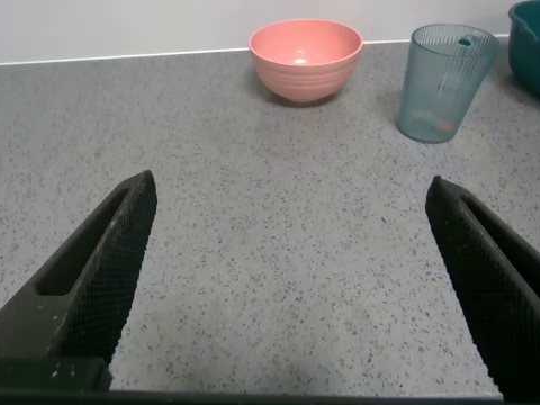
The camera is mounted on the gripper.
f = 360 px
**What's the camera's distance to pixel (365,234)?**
341 mm

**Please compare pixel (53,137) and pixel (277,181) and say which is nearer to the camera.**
pixel (277,181)

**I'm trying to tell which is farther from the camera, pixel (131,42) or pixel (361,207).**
pixel (131,42)

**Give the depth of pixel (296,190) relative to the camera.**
384 mm

